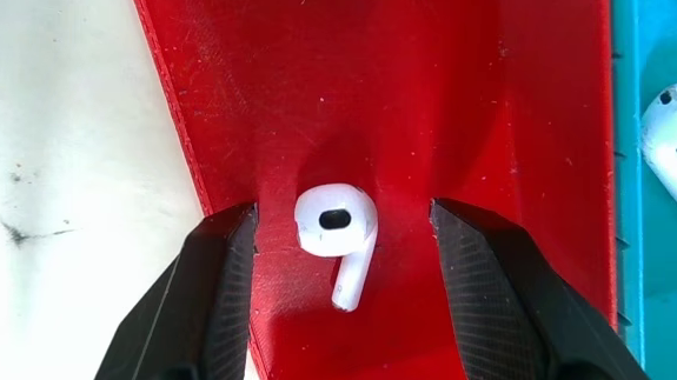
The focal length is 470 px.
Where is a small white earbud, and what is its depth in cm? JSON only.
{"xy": [334, 215], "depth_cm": 11.2}
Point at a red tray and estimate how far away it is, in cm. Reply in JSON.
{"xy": [452, 75], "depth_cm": 11.4}
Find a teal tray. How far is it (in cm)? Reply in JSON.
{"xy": [657, 33], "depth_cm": 12.0}
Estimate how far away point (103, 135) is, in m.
0.115
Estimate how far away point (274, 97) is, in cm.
10.9
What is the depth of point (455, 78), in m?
0.114
